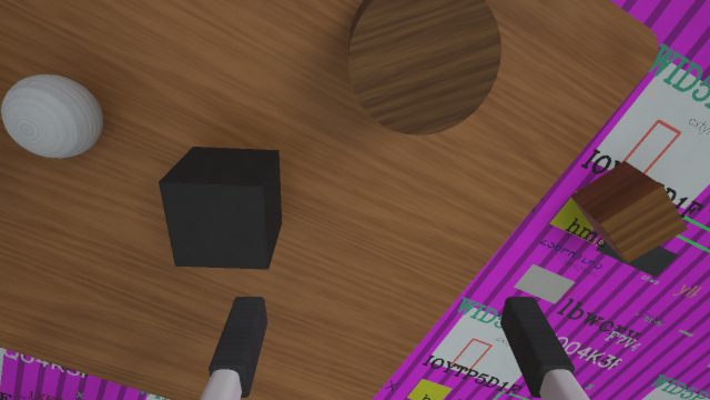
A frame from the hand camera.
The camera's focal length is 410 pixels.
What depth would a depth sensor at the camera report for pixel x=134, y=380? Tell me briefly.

The depth is 317 mm.

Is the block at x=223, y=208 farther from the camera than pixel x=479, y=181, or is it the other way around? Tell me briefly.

I'd go with pixel x=479, y=181.

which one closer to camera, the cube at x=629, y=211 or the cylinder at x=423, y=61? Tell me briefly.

That would be the cylinder.

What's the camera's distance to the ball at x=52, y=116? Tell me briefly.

I'd say 182 mm.

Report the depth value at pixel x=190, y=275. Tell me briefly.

270 mm, roughly.

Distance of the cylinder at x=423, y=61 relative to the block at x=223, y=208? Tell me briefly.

roughly 111 mm

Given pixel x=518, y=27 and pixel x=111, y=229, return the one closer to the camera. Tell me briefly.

Pixel x=518, y=27, it seems.

